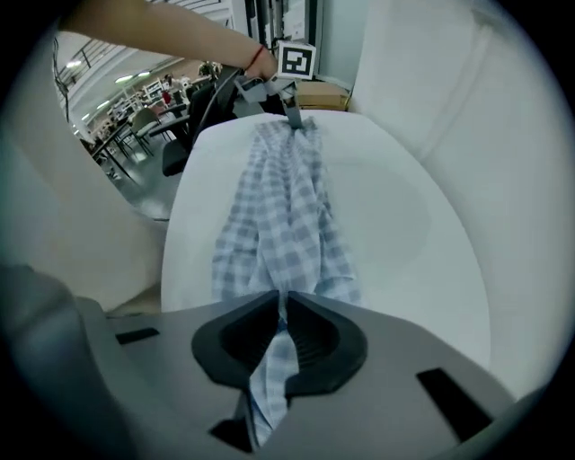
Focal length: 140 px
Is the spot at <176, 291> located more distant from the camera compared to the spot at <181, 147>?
no
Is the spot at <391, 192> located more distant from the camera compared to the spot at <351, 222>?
yes
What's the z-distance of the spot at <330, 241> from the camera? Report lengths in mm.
~166 millimetres
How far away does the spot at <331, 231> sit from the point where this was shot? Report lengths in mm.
~171 millimetres
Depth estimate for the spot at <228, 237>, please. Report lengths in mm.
~172 millimetres
